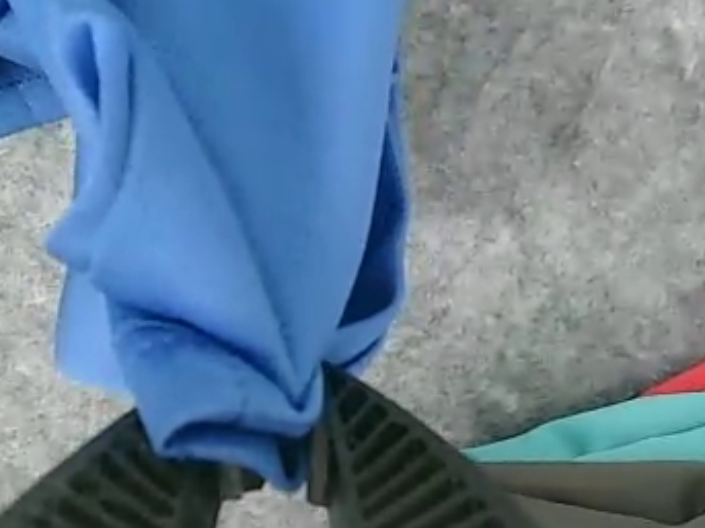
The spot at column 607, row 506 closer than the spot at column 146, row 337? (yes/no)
No
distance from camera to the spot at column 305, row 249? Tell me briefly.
Estimated at 128 millimeters.
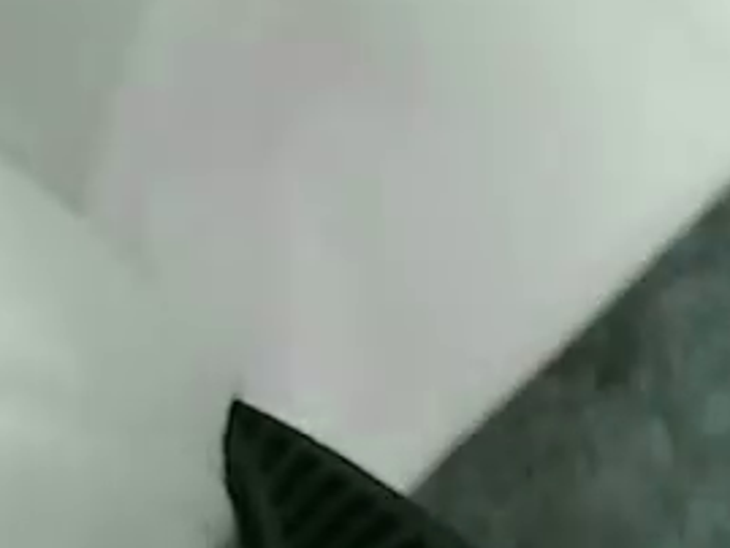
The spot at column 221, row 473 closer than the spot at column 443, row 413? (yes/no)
Yes
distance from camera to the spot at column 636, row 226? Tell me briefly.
Estimated at 189 millimeters.
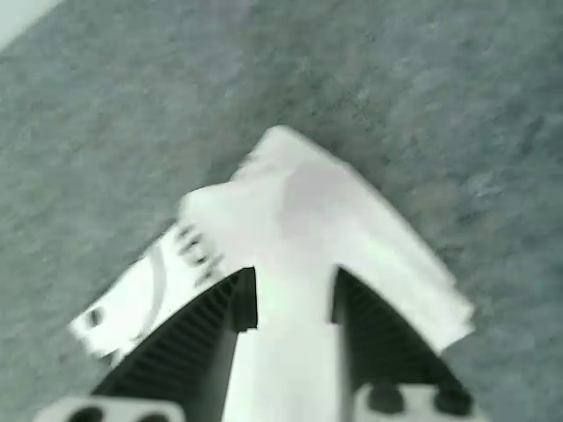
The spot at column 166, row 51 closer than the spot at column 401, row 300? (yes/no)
No
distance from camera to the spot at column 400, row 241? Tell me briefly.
Estimated at 212 millimeters.
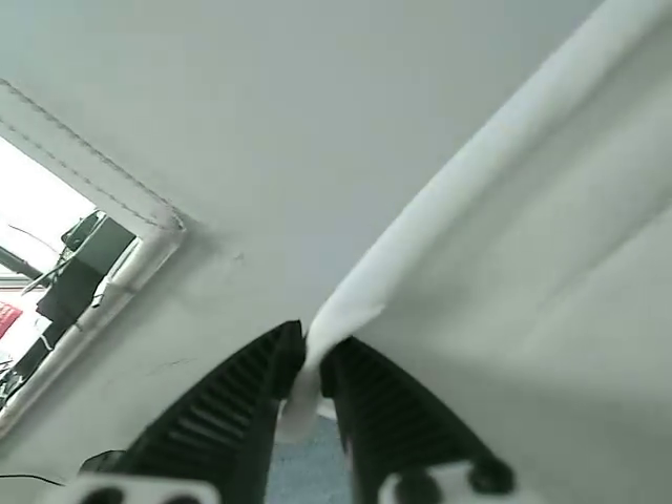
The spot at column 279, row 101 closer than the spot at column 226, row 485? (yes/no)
No
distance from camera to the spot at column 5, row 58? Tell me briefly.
Estimated at 402 millimeters.
